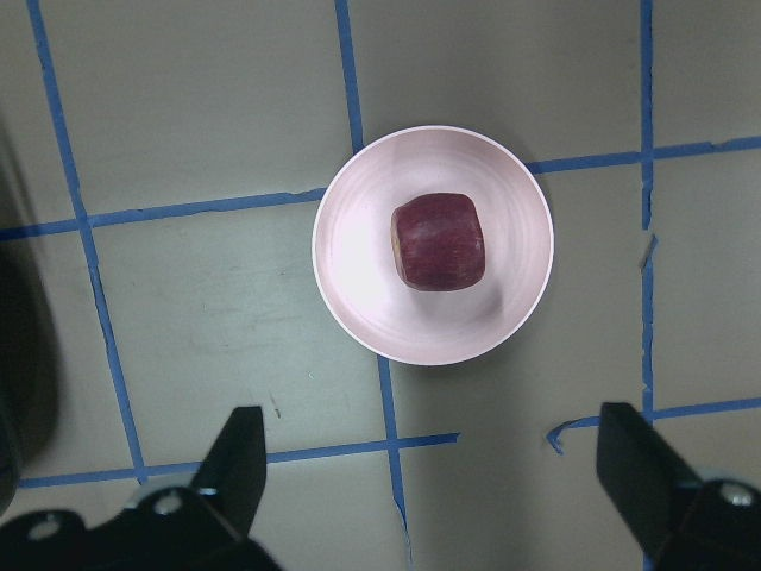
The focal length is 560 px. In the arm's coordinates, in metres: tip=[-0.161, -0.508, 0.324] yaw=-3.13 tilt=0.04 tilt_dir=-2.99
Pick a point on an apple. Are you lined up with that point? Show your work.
Apple: at (436, 238)
Where the gripper would land: (401, 269)
Error right in the image: about 0.024 m
Error up in the image: about 0.023 m
Image right, in the arm's axes = (cos(yaw), sin(yaw)) = (cos(-3.13), sin(-3.13)) = (-1.000, -0.012)
Image up, in the arm's axes = (-sin(yaw), cos(yaw)) = (0.012, -1.000)
Move = error right * image right + error up * image up = 0.024 * (-1.000, -0.012) + 0.023 * (0.012, -1.000) = (-0.024, -0.023) m
Goal = tip + move = (-0.161, -0.508) + (-0.024, -0.023) = (-0.185, -0.531) m
Distance to move = sqrt((-0.024)^2 + (-0.023)^2) = 0.033 m
Lined up (within 0.02 m)? 0.033 >= 0.02, so no
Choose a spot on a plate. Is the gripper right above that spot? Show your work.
Plate: at (410, 326)
Where the gripper would land: (401, 269)
Error right in the image: about 0.010 m
Error up in the image: about -0.062 m
Image right, in the arm's axes = (cos(yaw), sin(yaw)) = (cos(-3.13), sin(-3.13)) = (-1.000, -0.012)
Image up, in the arm's axes = (-sin(yaw), cos(yaw)) = (0.012, -1.000)
Move = error right * image right + error up * image up = 0.010 * (-1.000, -0.012) + (-0.062) * (0.012, -1.000) = (-0.011, 0.062) m
Goal = tip + move = (-0.161, -0.508) + (-0.011, 0.062) = (-0.172, -0.446) m
Distance to move = sqrt((-0.011)^2 + 0.062^2) = 0.063 m
Lined up (within 0.02 m)? 0.063 >= 0.02, so no
